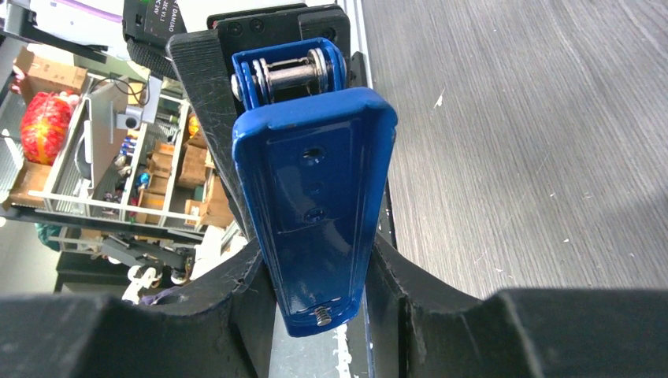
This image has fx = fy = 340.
The distance between the camera and pixel (450, 225) comes out to 32.7 cm.
The depth at pixel (163, 143) is 376.9 cm.
Relative to the camera, pixel (632, 143) sits at a depth of 21.1 cm.
The photo places pixel (124, 193) at a depth of 340.8 cm.
From the lens, pixel (393, 94) is about 45.2 cm away.
From the camera, pixel (295, 324) is more distant than pixel (595, 308) by 10.5 cm.
The direct distance between pixel (595, 308) and pixel (450, 225) works out to 30.8 cm.
